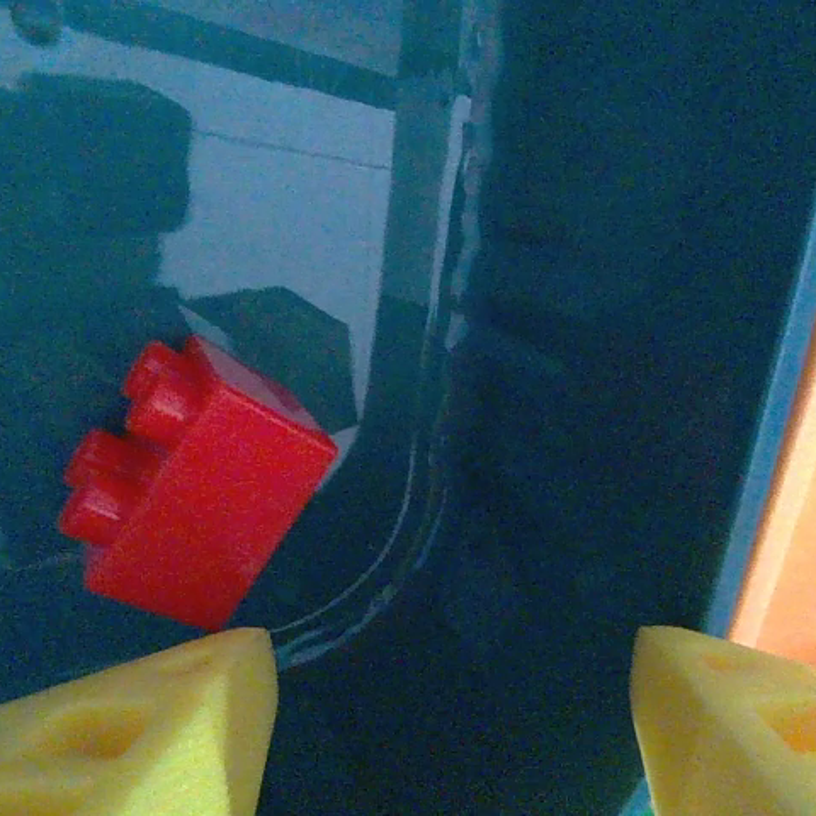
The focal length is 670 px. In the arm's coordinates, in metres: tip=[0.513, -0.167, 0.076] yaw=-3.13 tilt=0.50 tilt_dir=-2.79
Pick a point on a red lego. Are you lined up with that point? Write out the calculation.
Red lego: at (182, 505)
Where the gripper would land: (344, 528)
Error right in the image ≈ -0.031 m
Error up in the image ≈ 0.024 m
Image right, in the arm's axes = (cos(yaw), sin(yaw)) = (cos(-3.13), sin(-3.13)) = (-1.000, -0.012)
Image up, in the arm's axes = (-sin(yaw), cos(yaw)) = (0.012, -1.000)
Move = error right × image right + error up × image up = -0.031 × (-1.000, -0.012) + 0.024 × (0.012, -1.000) = (0.031, -0.024) m
New position = tip + move = (0.513, -0.167) + (0.031, -0.024) = (0.544, -0.191) m
Length of the move = √(0.031² + (-0.024)²) = 0.039 m
Lined up (within 0.02 m)? 0.039 ≥ 0.02, so no
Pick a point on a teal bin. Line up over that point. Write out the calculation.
Teal bin: at (519, 237)
Where the gripper would land: (344, 528)
Error right in the image ≈ 0.032 m
Error up in the image ≈ 0.056 m
Image right, in the arm's axes = (cos(yaw), sin(yaw)) = (cos(-3.13), sin(-3.13)) = (-1.000, -0.012)
Image up, in the arm's axes = (-sin(yaw), cos(yaw)) = (0.012, -1.000)
Move = error right × image right + error up × image up = 0.032 × (-1.000, -0.012) + 0.056 × (0.012, -1.000) = (-0.031, -0.056) m
New position = tip + move = (0.513, -0.167) + (-0.031, -0.056) = (0.482, -0.223) m
Length of the move = √((-0.031)² + (-0.056)²) = 0.064 m
Lined up before moving (within 0.02 m)? 0.064 ≥ 0.02, so no
